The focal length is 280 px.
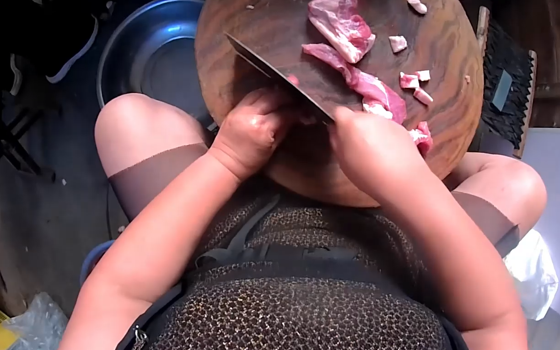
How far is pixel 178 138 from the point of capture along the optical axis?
14.22 inches

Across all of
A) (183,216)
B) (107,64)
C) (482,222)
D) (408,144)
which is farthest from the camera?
(107,64)

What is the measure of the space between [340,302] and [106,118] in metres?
0.351

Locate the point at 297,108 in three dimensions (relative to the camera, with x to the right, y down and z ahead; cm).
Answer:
(2.3, -8.7, 36.2)

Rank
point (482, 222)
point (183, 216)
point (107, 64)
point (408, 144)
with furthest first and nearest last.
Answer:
point (107, 64) → point (482, 222) → point (183, 216) → point (408, 144)

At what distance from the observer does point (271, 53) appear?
15.08 inches

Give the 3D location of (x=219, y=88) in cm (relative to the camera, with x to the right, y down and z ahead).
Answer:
(-8.5, -12.3, 37.8)

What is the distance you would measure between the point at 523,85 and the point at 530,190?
1.282 ft

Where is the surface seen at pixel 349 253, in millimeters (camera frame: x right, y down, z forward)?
(77, 85, 294)

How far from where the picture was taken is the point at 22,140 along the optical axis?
0.635m

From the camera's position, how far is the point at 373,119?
0.882 feet

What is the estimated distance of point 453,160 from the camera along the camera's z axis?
39.3cm

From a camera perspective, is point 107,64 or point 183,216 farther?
point 107,64

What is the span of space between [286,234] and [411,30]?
14.50 inches

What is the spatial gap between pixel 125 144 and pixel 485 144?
0.952 m

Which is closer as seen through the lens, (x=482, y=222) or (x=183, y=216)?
(x=183, y=216)

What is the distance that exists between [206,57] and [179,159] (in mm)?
151

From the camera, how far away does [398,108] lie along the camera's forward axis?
373 millimetres

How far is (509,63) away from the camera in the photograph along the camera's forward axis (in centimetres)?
49.4

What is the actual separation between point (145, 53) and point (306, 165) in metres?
0.617

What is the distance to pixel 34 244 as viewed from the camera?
73.5cm

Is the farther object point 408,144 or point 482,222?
point 482,222

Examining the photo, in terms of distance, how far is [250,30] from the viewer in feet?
1.232
